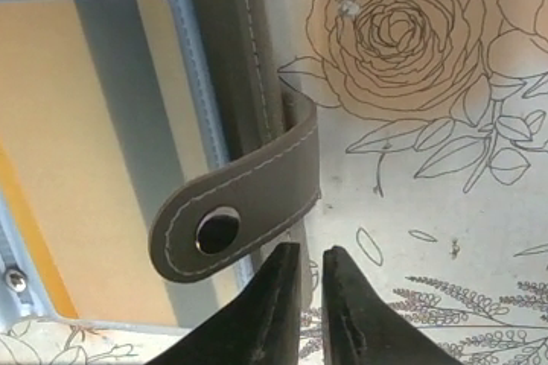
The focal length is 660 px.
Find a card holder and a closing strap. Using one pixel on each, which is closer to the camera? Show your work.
Card holder: at (58, 172), depth: about 15.0 cm
Closing strap: at (233, 207), depth: about 12.5 cm
Comparison: 12.5 < 15.0
Answer: closing strap
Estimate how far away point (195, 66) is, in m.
0.13
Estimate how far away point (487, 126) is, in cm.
14.8
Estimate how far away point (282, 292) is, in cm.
11.7
